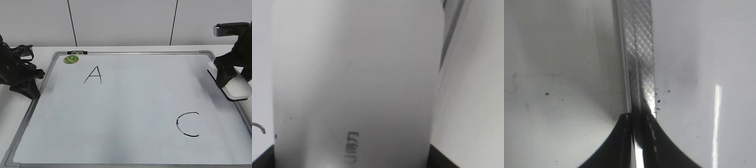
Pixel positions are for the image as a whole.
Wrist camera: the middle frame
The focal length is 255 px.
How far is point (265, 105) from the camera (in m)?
0.21
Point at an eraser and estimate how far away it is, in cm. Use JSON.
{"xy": [355, 94], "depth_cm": 10.0}
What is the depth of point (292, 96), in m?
0.10
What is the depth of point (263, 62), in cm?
20.6
